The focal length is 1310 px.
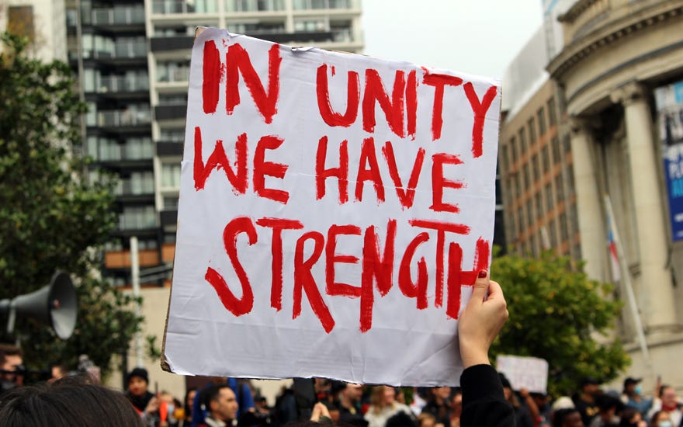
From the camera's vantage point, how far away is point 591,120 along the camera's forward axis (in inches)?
2427

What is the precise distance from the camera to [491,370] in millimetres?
3279

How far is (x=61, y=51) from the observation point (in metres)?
63.4

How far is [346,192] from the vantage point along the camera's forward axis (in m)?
4.27

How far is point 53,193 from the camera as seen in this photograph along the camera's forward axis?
21422 mm

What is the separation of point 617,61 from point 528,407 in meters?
44.5

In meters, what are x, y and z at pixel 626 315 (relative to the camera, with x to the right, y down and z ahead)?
(13.72, 4.91, 63.25)

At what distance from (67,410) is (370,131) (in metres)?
2.27

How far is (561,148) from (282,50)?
6983cm

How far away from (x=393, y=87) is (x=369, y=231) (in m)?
0.52

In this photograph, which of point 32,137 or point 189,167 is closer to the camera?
point 189,167

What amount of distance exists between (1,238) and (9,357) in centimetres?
1319

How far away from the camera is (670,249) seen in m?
56.4

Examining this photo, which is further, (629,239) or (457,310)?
(629,239)

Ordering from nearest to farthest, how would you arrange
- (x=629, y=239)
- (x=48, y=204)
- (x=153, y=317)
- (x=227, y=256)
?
1. (x=227, y=256)
2. (x=48, y=204)
3. (x=153, y=317)
4. (x=629, y=239)

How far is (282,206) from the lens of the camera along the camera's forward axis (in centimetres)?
418

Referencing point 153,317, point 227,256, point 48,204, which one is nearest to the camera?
point 227,256

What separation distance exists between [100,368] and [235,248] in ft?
63.5

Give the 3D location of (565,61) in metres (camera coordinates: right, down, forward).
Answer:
(10.23, -6.93, 60.03)

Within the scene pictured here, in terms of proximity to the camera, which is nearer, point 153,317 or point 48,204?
point 48,204

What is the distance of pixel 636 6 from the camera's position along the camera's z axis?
180 ft

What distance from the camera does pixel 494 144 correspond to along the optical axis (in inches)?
176

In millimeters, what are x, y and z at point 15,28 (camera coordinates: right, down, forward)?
(-7233, -4112, 29203)
